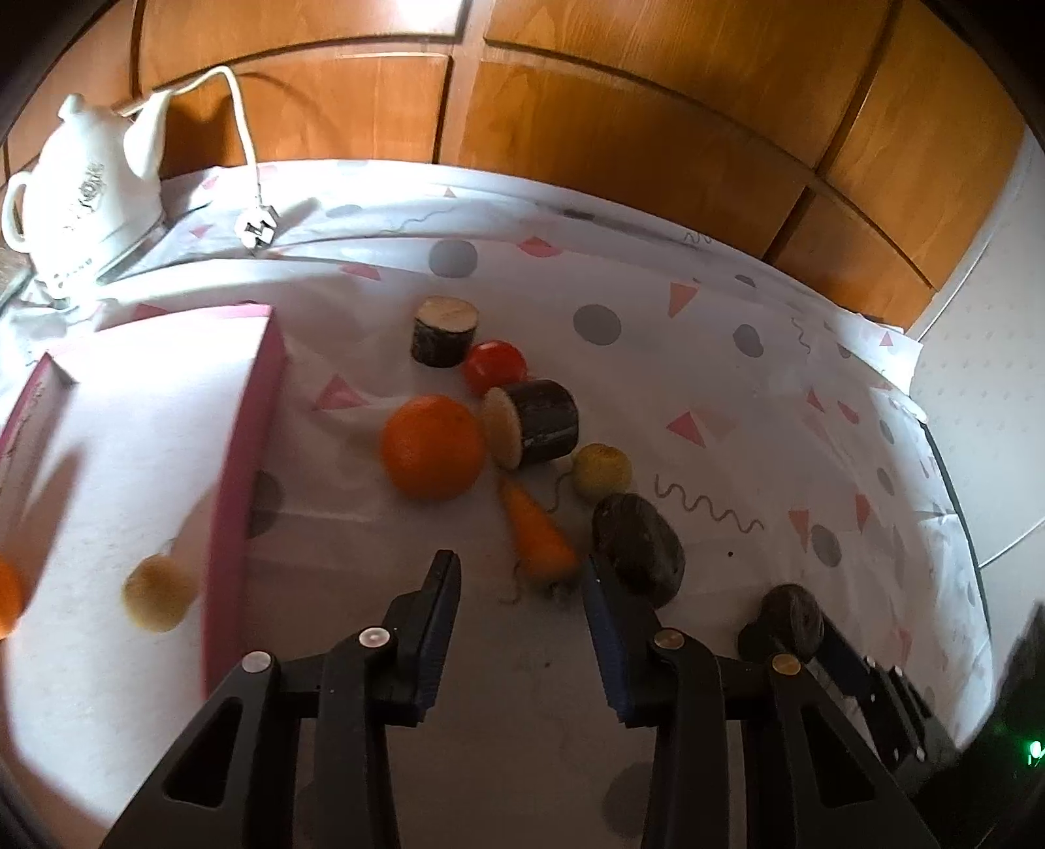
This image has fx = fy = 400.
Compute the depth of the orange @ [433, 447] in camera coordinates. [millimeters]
135 mm

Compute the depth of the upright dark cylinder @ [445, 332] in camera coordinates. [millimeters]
179 mm

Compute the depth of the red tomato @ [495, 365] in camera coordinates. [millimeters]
179 mm

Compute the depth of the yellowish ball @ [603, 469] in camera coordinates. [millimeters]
161 mm

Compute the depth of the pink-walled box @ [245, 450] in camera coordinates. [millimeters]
129 mm

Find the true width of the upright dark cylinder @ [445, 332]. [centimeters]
3 cm

